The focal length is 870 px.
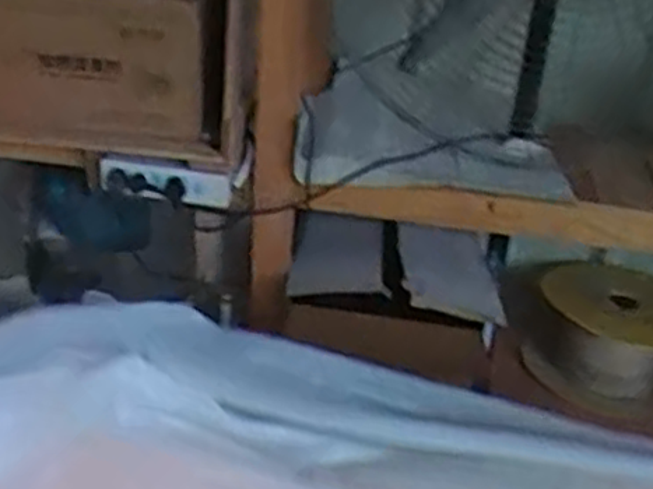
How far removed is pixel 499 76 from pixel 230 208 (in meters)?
0.465

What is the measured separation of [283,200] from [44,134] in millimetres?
399

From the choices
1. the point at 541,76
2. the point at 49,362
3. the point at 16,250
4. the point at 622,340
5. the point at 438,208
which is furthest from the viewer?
the point at 16,250

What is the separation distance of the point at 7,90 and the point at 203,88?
0.317 meters

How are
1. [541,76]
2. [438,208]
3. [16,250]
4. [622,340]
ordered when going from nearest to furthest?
[438,208], [541,76], [622,340], [16,250]

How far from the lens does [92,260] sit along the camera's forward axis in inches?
66.05

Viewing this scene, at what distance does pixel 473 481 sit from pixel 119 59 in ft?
3.174

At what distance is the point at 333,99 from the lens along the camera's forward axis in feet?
5.361

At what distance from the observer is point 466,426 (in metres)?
0.655

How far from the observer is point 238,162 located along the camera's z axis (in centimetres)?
136.3

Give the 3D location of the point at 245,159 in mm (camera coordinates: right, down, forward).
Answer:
(-128, -133, 1366)

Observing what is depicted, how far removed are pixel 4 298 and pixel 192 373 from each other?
5.400ft

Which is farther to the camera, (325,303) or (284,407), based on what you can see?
(325,303)

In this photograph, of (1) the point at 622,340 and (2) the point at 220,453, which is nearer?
(2) the point at 220,453

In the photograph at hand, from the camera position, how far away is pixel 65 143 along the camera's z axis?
1369 millimetres

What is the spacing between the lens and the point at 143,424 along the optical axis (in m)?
0.618

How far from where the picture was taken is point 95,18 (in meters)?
1.360

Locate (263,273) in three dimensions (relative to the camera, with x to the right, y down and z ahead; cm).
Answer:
(-10.7, 4.9, 147.1)

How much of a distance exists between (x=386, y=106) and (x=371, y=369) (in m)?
0.813

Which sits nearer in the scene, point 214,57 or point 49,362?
point 49,362

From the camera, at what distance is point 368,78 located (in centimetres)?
148.6

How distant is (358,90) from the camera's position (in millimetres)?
1536

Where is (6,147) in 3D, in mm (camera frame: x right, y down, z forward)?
(-526, -160, 1410)
